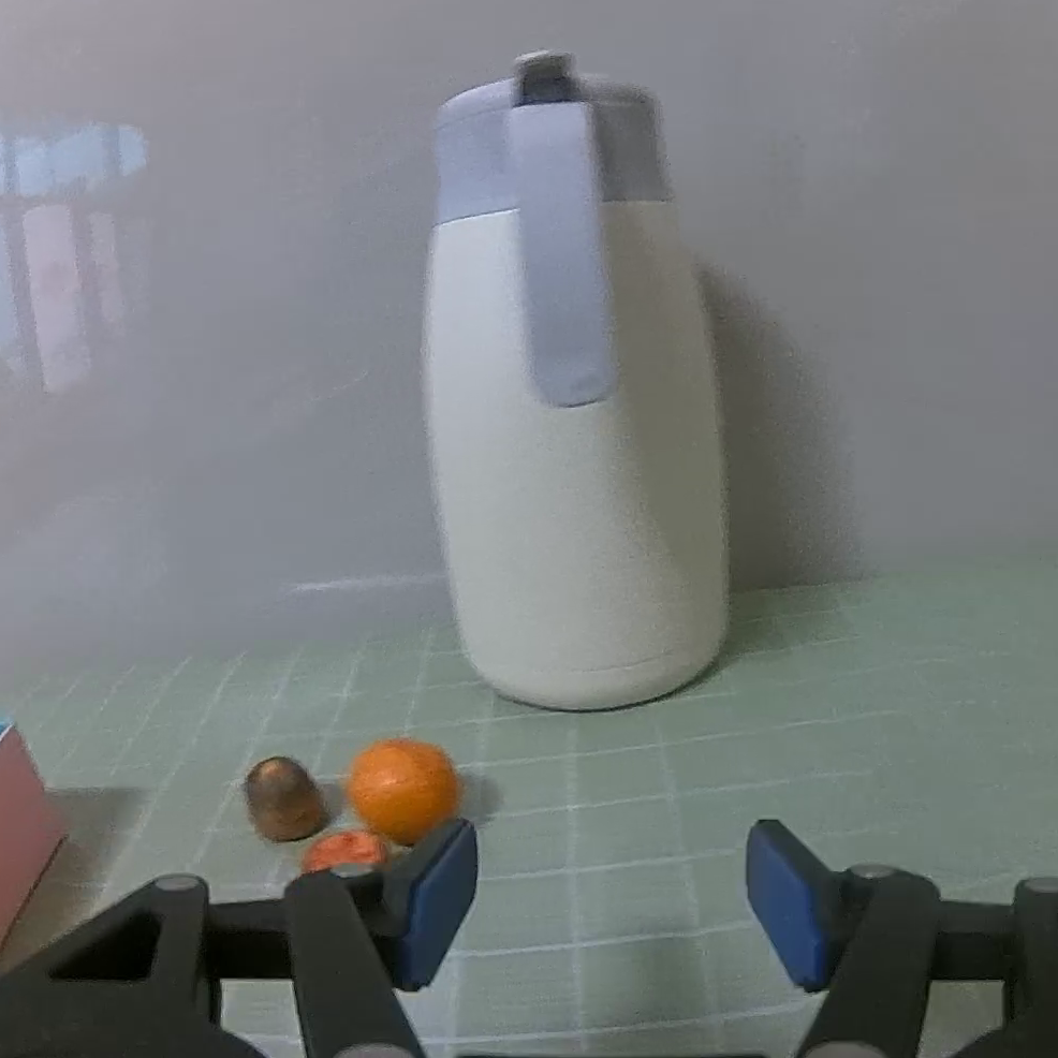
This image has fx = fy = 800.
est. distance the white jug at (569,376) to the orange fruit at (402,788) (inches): 6
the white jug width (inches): 5
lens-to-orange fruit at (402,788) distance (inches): 10
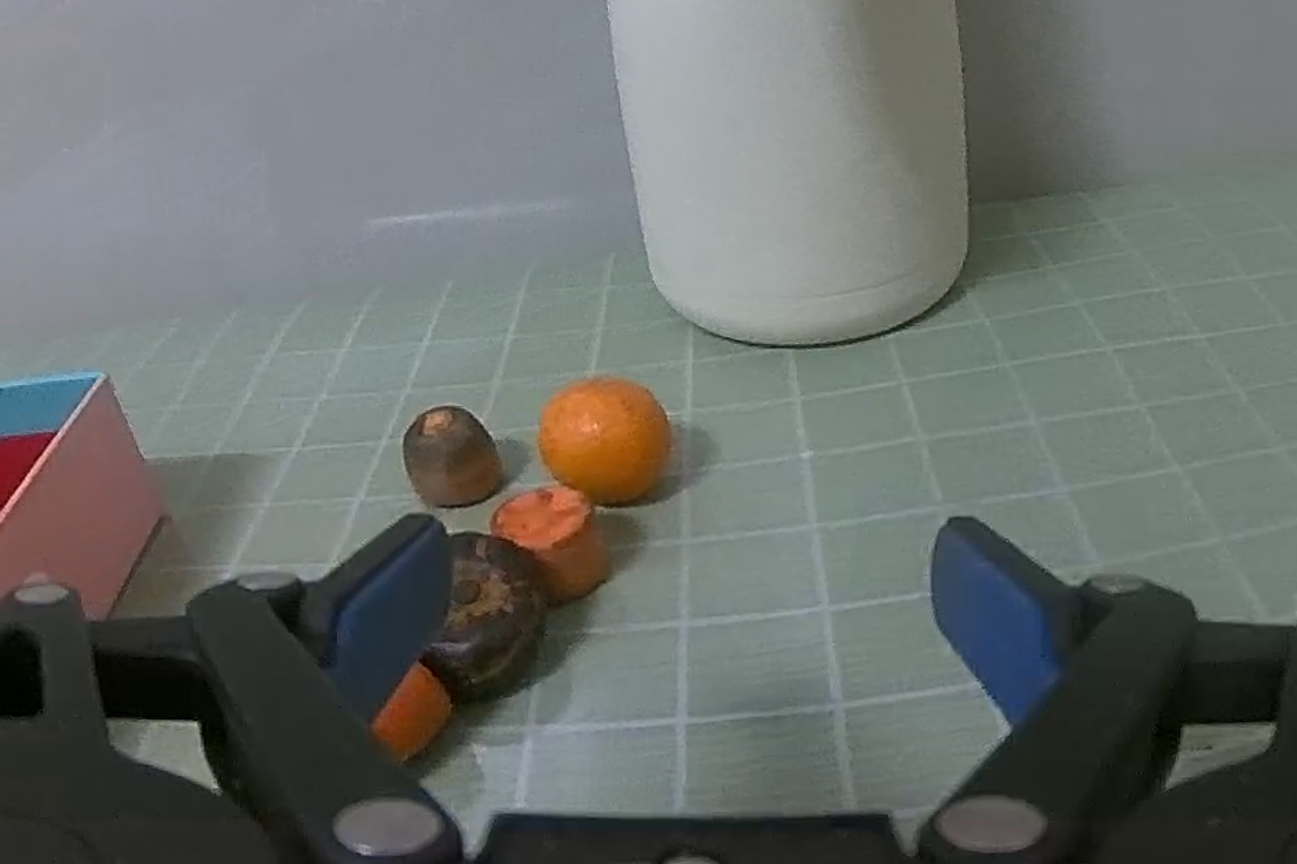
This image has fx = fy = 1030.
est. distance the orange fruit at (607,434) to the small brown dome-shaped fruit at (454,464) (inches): 2
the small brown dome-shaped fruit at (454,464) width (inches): 1
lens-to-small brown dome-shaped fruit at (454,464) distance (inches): 12
